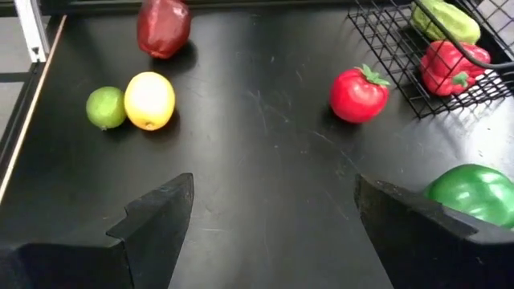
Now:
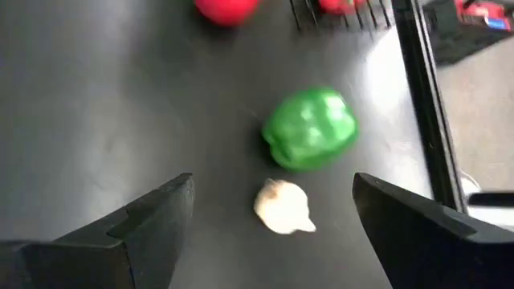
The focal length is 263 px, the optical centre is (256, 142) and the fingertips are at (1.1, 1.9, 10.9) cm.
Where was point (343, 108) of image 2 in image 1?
[503, 183]
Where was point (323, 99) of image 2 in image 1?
[478, 177]
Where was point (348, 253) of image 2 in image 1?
out of view
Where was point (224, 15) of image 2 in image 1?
[357, 115]
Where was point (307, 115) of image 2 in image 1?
[466, 195]
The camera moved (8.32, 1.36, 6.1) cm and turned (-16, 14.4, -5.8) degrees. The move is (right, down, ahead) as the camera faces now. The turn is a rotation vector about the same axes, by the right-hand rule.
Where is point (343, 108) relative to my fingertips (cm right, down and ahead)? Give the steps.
Same point in image 1: (503, 183)
Lens distortion: small
Corrected for the turn = (503, 183) rotated by (16, -14.4, 5.8) degrees = (398, 126)
Disparity in x = 398 - 343 = 55 px
Pixels from centre = 398 - 256 = 142 px
Depth = (focal length * move right - pixels from centre * move ahead) / disparity = (263 * 8.32 - 142 * 6.1) / 55 = (2188.16 - 866.2) / 55 = 1321.96 / 55 = 24.0 cm
Right of the camera = (x - centre x) * depth / focal length = (343 - 256) * 24.0 / 263 = 7.9 cm
Down from the camera = (y - centre y) * depth / focal length = (108 - 142) * 24.0 / 263 = -3.1 cm
Offset = (right, down, depth) - fingertips = (7.9, -3.1, 24.0) - (1.1, 1.9, 10.9) = (6.8, -5.0, 13.1) cm
Between the fingers? no
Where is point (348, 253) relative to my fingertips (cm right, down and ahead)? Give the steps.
Same point in image 1: out of view, so can't triangulate
Depth by eye ~ 28.7 cm
Right of the camera ~ 10.2 cm
Down from the camera ~ 12.3 cm
Offset = (right, down, depth) - fingertips = (10.2, 12.3, 28.7) - (1.1, 1.9, 10.9) = (9.1, 10.4, 17.8) cm
Between the fingers? no
